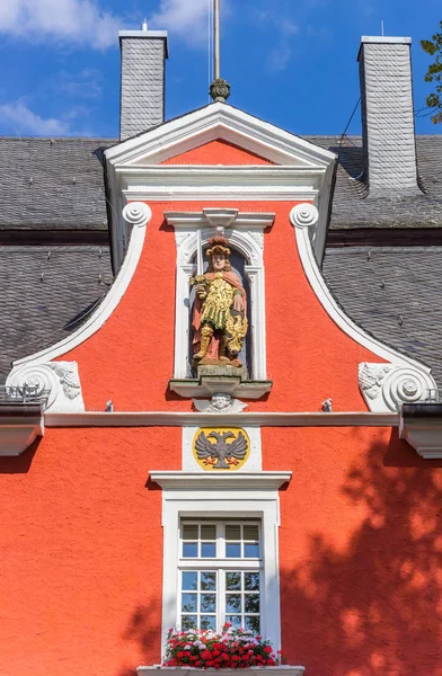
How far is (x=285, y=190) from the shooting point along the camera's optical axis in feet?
46.9

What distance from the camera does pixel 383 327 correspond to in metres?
15.0

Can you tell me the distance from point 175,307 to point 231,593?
2.94 metres

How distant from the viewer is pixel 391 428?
12.9 meters

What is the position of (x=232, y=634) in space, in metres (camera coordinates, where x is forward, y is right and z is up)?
(11.78, 0.10, -2.52)

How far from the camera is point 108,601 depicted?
12.0 metres

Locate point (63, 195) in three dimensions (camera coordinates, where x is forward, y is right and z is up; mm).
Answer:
(20438, -2312, 2097)

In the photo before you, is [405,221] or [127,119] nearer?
[405,221]

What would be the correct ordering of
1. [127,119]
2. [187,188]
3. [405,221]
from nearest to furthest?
[187,188], [405,221], [127,119]

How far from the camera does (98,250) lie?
17.8 m

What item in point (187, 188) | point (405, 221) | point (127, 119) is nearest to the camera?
point (187, 188)

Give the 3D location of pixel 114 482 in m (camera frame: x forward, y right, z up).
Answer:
(12.58, -0.96, -1.31)

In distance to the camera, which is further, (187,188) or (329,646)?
(187,188)

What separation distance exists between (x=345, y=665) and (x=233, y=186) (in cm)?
509

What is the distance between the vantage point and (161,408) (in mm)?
12984

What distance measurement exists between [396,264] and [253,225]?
136 inches

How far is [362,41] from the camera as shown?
2381 centimetres

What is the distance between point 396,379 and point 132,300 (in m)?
2.69

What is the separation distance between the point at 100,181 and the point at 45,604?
1034cm

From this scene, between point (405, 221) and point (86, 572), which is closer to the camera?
point (86, 572)

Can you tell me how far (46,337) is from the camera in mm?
14539

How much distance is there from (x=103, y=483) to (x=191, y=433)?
3.10 feet

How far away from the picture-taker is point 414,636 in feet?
39.2
